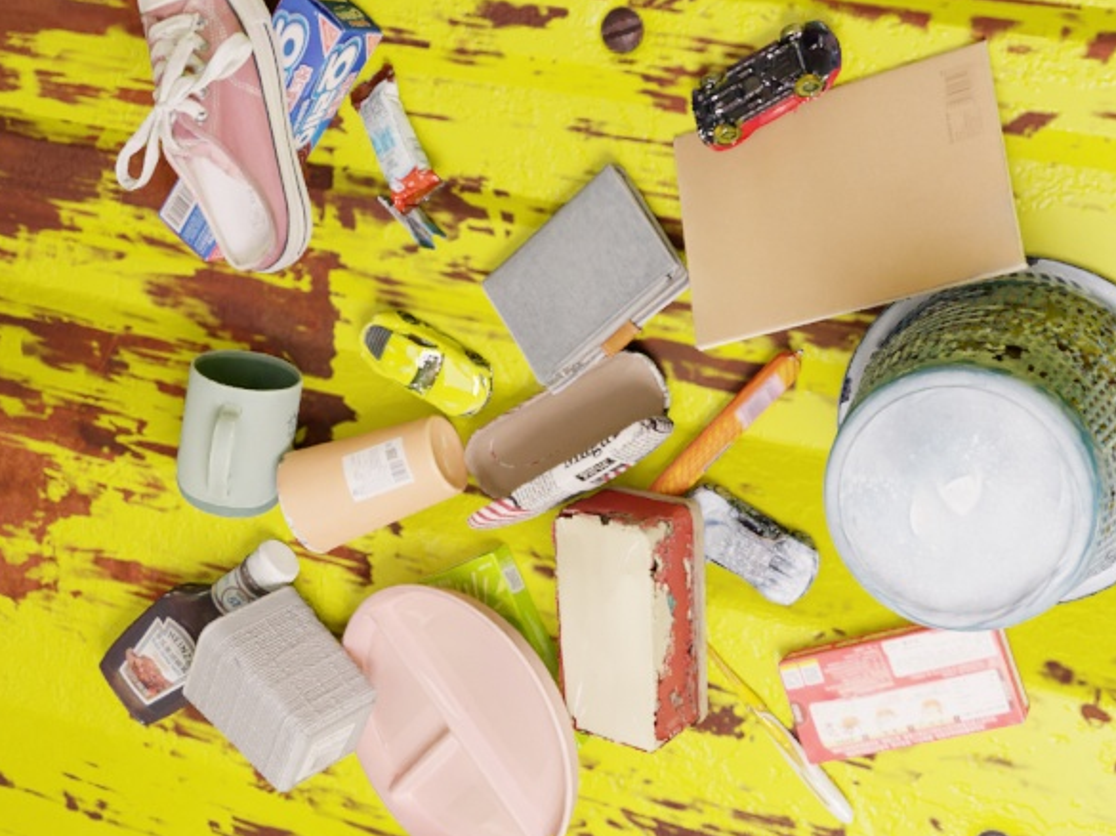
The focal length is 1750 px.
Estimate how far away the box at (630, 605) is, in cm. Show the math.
Endpoints: (628, 491), (638, 749)
True span ≈ 17.5 cm
Span in the image = √((638 − 628)² + (749 − 491)²) = 258 px
Distance from the camera = focal length × true span ÷ span in the image = 1750 × 17.5 ÷ 258 = 118.7 cm
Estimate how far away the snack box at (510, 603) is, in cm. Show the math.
Endpoints: (425, 577), (558, 681)
True span ≈ 12.4 cm
Span in the image = √((558 − 425)² + (681 − 577)²) = 169 px
Distance from the camera = focal length × true span ÷ span in the image = 1750 × 12.4 ÷ 169 = 128.4 cm
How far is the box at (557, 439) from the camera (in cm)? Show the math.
Endpoints: (468, 518), (669, 406)
True span ≈ 15.6 cm
Span in the image = √((669 − 468)² + (518 − 406)²) = 230 px
Distance from the camera = focal length × true span ÷ span in the image = 1750 × 15.6 ÷ 230 = 118.7 cm
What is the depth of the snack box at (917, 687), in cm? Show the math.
Endpoints: (791, 712), (1015, 664)
True span ≈ 15.1 cm
Span in the image = √((1015 − 791)² + (712 − 664)²) = 229 px
Distance from the camera = focal length × true span ÷ span in the image = 1750 × 15.1 ÷ 229 = 115.4 cm
